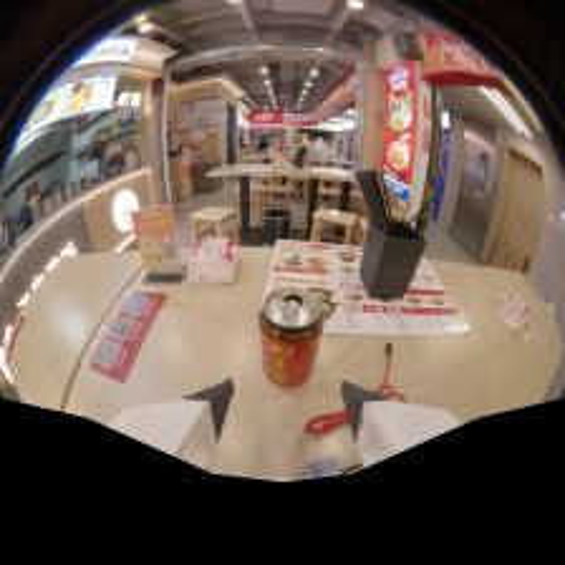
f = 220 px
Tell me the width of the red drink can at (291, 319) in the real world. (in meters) 0.051
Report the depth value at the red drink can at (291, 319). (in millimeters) 190
